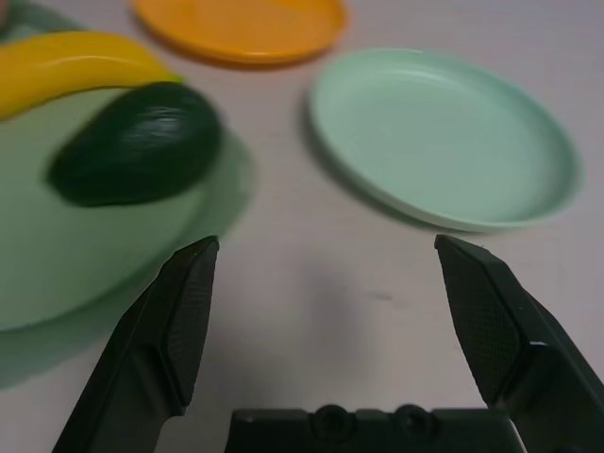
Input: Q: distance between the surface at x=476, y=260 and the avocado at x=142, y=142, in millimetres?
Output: 171 mm
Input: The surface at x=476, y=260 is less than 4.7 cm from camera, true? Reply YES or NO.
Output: NO
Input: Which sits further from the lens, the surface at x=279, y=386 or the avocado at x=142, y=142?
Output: The avocado at x=142, y=142
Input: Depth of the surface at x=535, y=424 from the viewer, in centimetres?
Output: 7.9 cm
